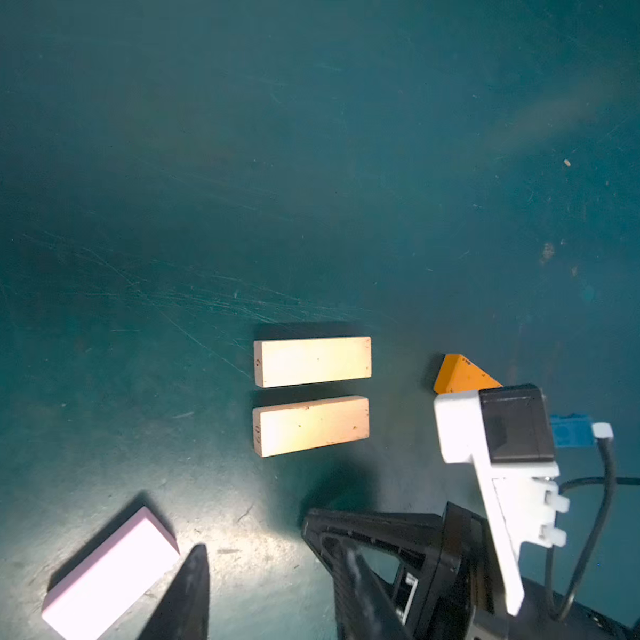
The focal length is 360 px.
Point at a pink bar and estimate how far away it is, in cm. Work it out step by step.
Position in the image: (124, 567)
Endpoints: (88, 556), (133, 603)
Span in the image = √((133 − 88)² + (603 − 556)²) = 65 px
True span ≈ 3.2 cm
Distance = focal length × true span / span in the image = 360 × 3.2 / 65 = 17.7 cm
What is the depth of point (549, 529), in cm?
16.4
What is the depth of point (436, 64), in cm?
25.8
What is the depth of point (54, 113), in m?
0.172
